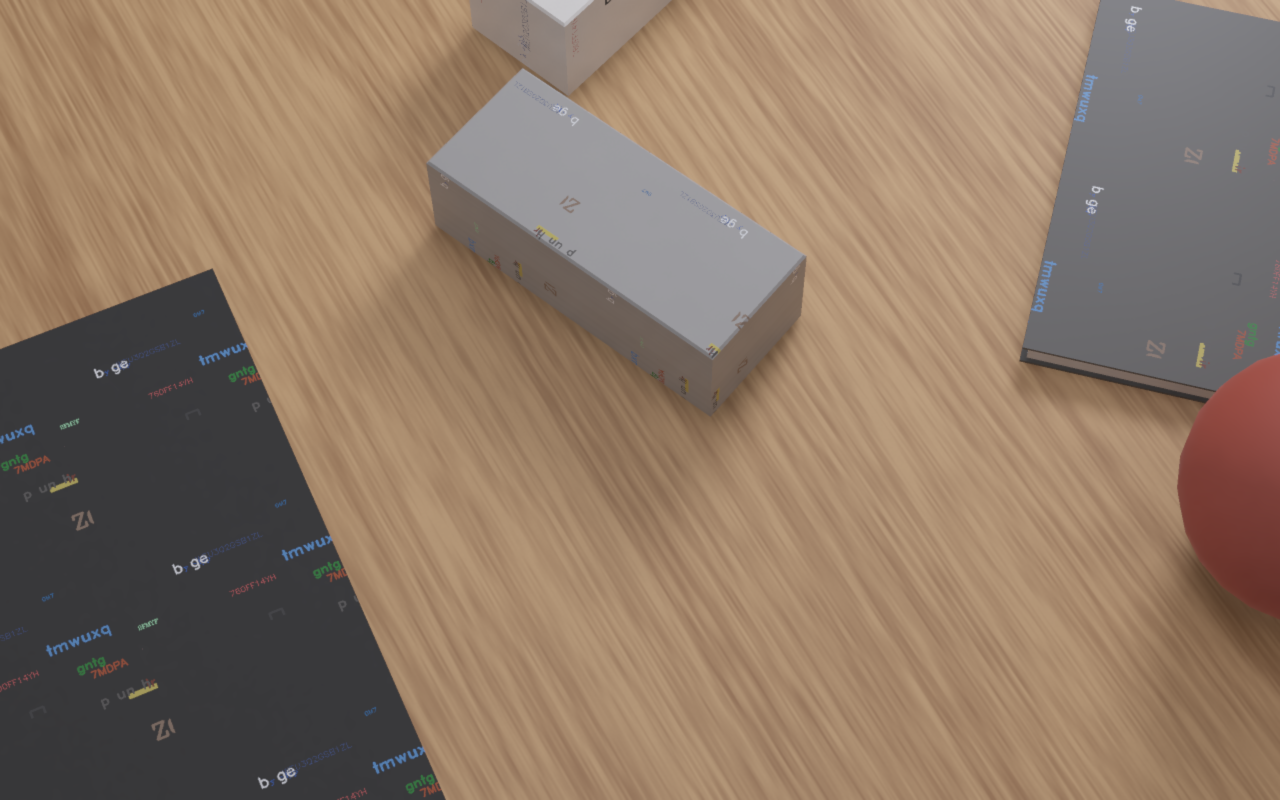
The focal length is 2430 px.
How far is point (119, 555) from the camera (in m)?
0.71
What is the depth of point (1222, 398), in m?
0.70
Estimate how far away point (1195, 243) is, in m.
0.78
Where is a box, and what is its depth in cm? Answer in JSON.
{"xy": [617, 240], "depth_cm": 75.2}
